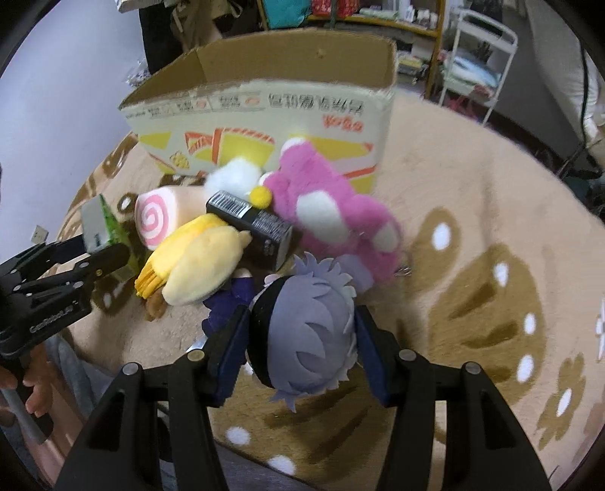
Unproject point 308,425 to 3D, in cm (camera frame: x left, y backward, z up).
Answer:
(-0.5, -14.6, -13.7)

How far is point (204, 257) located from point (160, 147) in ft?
0.54

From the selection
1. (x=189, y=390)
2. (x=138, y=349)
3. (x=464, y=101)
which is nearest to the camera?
(x=189, y=390)

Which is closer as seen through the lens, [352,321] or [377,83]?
[352,321]

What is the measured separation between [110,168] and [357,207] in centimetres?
44.8

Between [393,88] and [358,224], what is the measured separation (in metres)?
0.09

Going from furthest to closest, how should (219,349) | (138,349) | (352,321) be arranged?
(138,349), (352,321), (219,349)

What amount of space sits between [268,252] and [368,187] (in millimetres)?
93

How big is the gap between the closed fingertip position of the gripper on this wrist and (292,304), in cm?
2.4

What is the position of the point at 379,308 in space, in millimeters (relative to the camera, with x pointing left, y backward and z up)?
(-60, -170, -44)

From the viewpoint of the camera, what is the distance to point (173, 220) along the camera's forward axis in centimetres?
15.7

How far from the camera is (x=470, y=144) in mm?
224

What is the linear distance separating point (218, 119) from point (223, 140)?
0.080 ft

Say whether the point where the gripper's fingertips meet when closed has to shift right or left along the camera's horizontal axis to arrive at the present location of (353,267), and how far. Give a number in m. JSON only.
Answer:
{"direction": "right", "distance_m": 0.032}

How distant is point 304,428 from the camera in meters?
0.14

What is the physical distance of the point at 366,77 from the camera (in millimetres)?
198

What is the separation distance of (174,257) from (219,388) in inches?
3.36

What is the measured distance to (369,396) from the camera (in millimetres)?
147

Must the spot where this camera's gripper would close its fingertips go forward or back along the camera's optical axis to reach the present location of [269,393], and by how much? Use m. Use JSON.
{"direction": "forward", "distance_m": 0.029}

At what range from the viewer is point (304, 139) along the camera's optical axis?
14.7 cm

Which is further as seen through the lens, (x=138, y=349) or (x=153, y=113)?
(x=138, y=349)

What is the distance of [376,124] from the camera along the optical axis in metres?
0.12

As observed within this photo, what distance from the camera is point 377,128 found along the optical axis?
0.12m

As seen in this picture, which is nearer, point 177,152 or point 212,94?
point 212,94

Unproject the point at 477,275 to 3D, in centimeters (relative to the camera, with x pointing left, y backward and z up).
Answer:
(-15.8, -16.5, -2.2)

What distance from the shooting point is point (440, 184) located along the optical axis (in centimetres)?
20.5

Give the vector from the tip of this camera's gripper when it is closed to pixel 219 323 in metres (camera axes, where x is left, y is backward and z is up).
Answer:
(0.052, -0.004, -0.008)
